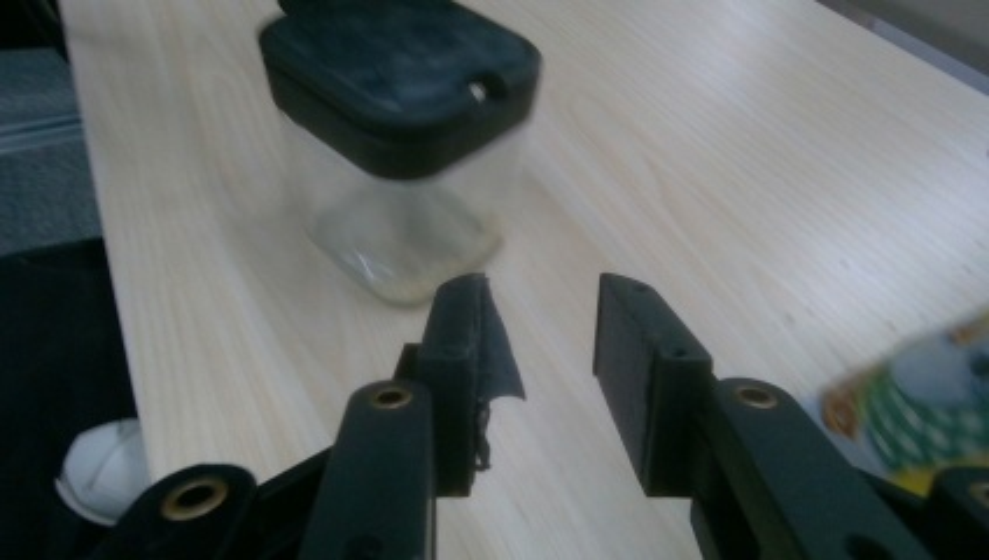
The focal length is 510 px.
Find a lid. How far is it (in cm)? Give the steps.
Location: (402, 75)
Edges: (274, 89), (532, 89)
Apparent size = 532 - 274 = 258 px
Real size ≈ 7.9 cm
Distance = focal length · real size / apparent size = 510 · 7.9 / 258 = 15.6 cm
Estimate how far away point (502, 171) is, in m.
0.206
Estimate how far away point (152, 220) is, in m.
0.215
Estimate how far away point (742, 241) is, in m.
0.255
